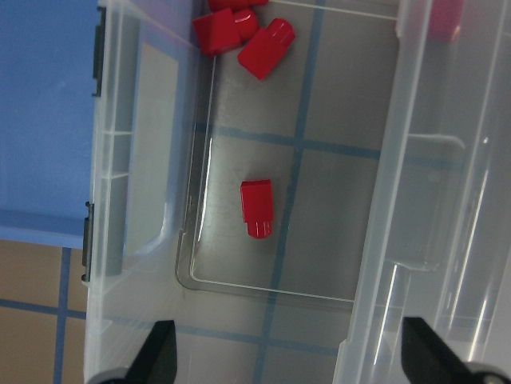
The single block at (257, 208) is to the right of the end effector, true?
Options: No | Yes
No
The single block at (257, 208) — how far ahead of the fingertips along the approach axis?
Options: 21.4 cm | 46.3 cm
21.4 cm
